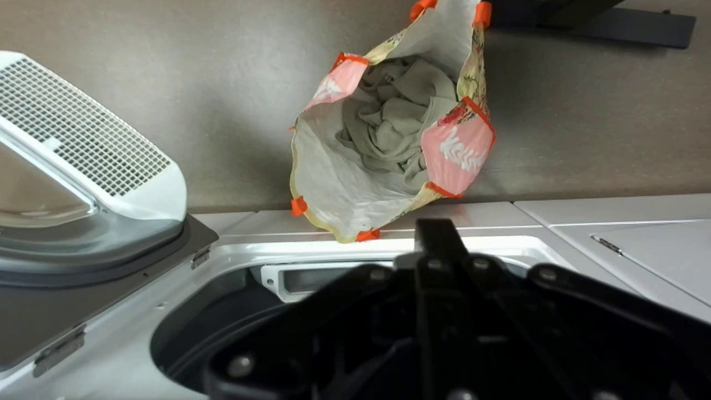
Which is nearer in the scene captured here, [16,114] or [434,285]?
[434,285]

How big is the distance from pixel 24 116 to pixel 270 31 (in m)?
0.615

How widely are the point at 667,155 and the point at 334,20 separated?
3.066 feet

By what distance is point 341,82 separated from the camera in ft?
2.575

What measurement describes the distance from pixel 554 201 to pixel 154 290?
0.903m

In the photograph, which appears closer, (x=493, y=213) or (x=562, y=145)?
(x=493, y=213)

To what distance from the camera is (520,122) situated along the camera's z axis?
108.2 centimetres

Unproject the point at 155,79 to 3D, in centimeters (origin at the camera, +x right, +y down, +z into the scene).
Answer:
(-55.9, -33.3, 111.9)

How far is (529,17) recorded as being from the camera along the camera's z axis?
91.9 centimetres

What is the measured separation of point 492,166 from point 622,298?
1.053 metres

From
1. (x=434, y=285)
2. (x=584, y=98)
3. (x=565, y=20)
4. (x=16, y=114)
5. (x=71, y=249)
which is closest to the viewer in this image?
(x=434, y=285)

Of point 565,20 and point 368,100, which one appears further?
point 368,100

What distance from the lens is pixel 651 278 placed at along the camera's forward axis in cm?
53.5

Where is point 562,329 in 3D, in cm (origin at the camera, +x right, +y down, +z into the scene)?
(4.5, 2.9, 9.1)

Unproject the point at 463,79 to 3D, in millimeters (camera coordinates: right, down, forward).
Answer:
(188, -220, 734)

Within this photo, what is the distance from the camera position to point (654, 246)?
65.5 cm

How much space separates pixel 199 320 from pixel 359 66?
0.521 m

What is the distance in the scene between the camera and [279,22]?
3.456 ft

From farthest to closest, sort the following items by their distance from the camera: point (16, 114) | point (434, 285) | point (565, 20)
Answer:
point (565, 20)
point (16, 114)
point (434, 285)

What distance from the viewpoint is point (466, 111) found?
0.759 m

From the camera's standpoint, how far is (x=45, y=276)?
0.483 metres

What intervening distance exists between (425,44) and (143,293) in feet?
2.240

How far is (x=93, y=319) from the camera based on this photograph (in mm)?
464
